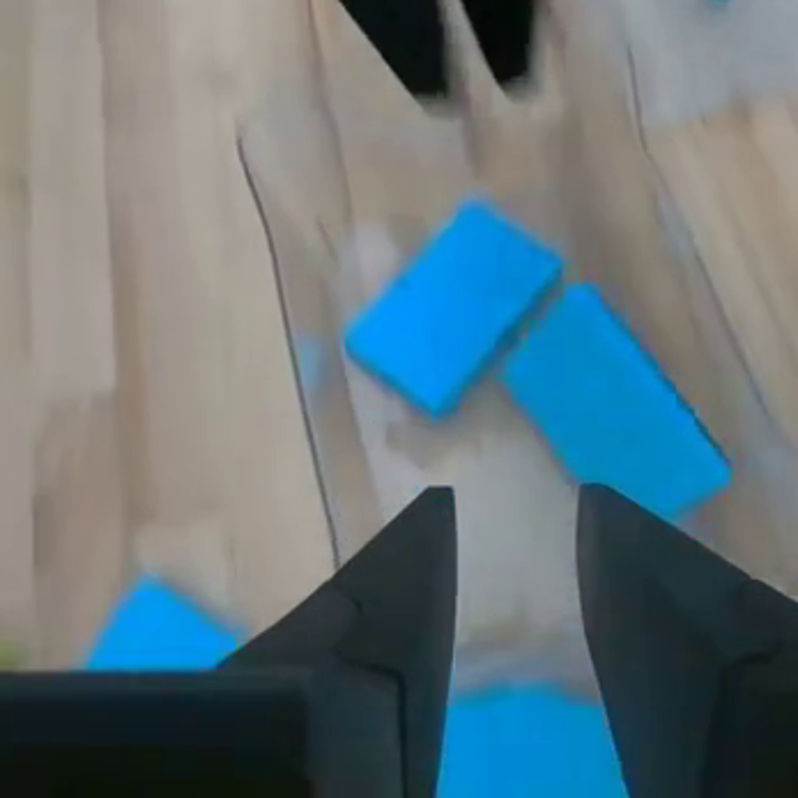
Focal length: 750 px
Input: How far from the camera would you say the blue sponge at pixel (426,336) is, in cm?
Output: 36.4 cm
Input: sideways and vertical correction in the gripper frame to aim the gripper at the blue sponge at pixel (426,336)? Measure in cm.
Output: left 2.2 cm; down 4.9 cm
